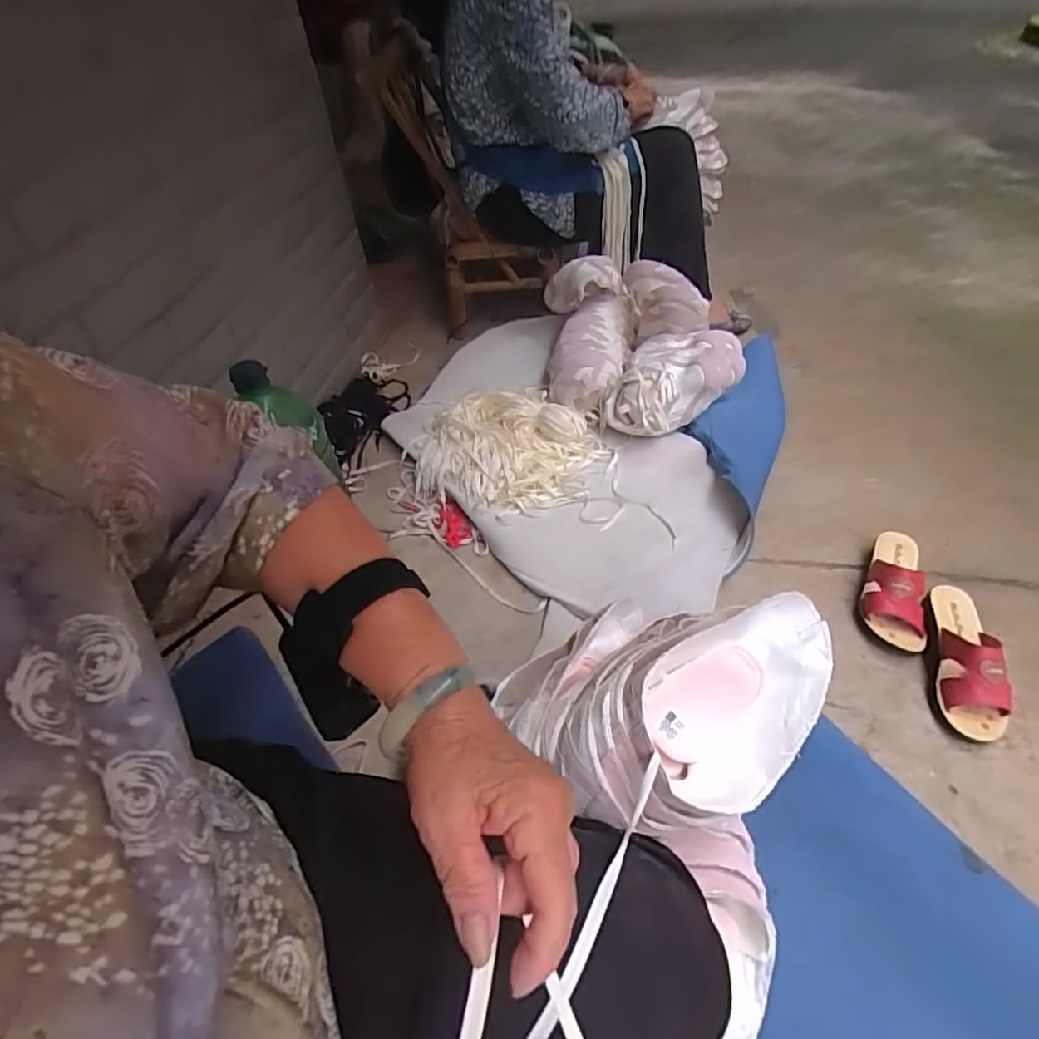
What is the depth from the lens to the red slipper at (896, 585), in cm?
91.5
